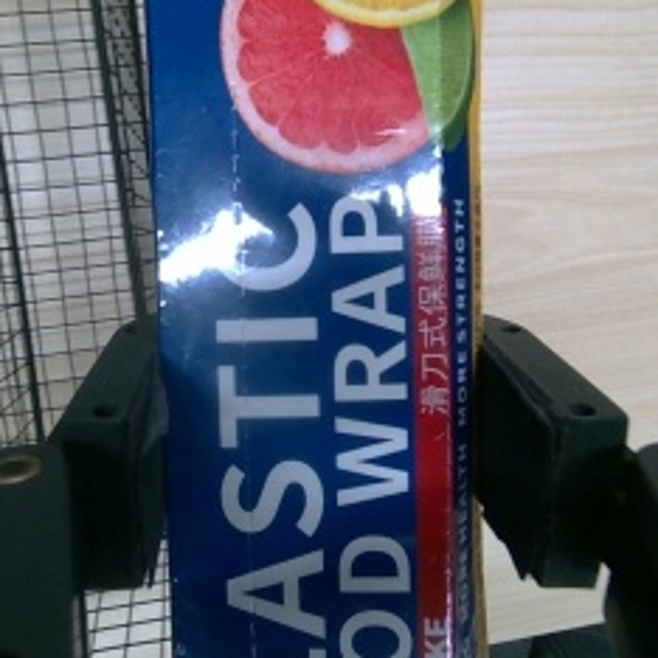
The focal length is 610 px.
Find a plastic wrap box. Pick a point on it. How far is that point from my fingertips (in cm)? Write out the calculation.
Where the fingertips would meet: at (311, 361), depth ~ 11.4 cm
Plastic wrap box: at (316, 265), depth ~ 8.2 cm
Forward = object depth - fingertip depth = 8.2 - 11.4 = -3.2 cm
Right of the fingertips ~ -0.2 cm
Down from the fingertips ~ -1.5 cm
Straight-line distance = sqrt(forward**2 + right**2 + down**2) = sqrt((-3.2)**2 + (-0.2)**2 + (-1.5)**2) = 3.5 cm
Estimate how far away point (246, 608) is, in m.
0.08
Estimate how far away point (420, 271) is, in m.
0.08
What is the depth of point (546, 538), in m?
0.07
